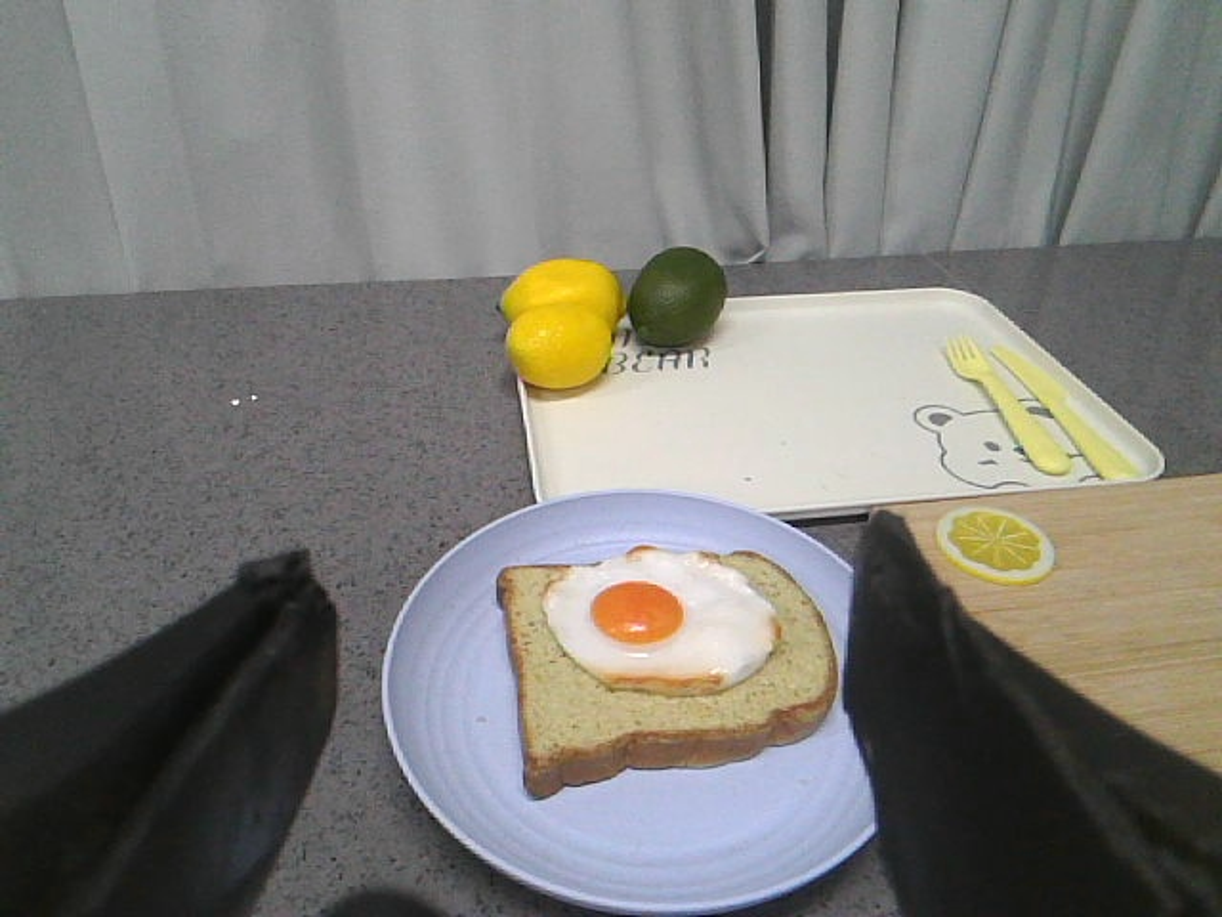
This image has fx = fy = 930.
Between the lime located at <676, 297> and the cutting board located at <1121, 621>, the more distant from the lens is the lime.
